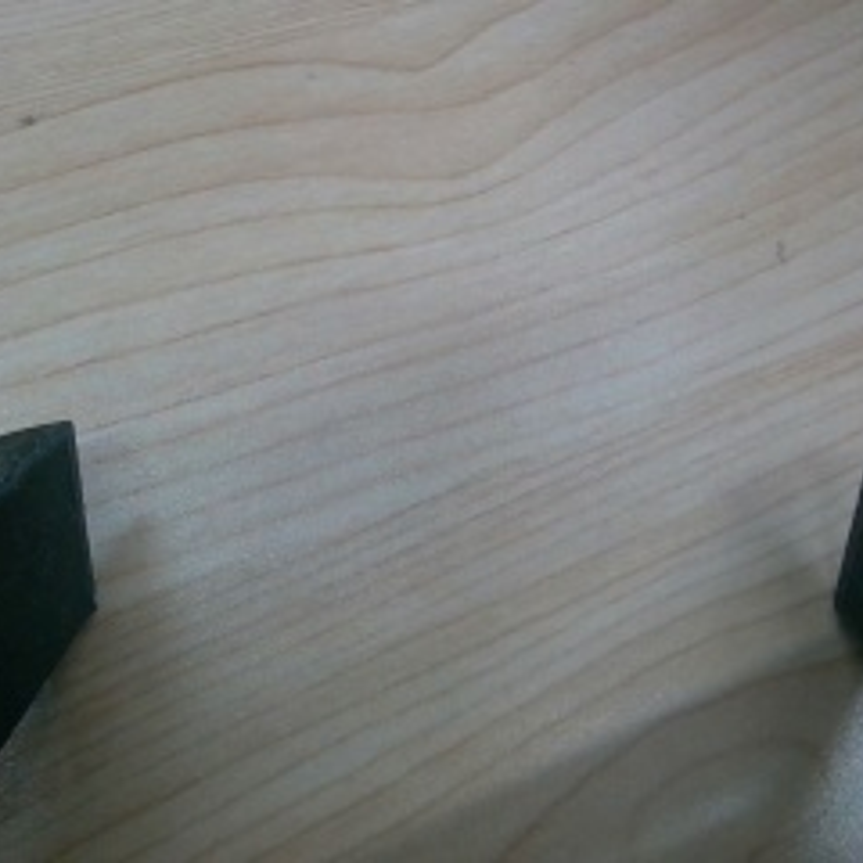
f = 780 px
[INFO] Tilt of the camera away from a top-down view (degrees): 25
